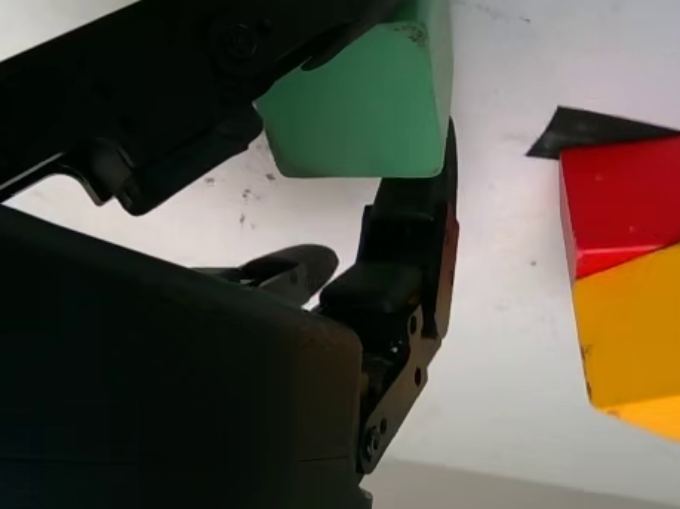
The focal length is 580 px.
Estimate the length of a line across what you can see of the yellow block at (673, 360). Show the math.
Physical span ≈ 6.6 cm
Edges: (673, 246), (673, 438)
Span in pixels = 438 - 246 = 192 px
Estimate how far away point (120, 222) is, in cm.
32.1
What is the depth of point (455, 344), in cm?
40.6
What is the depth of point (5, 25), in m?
0.214
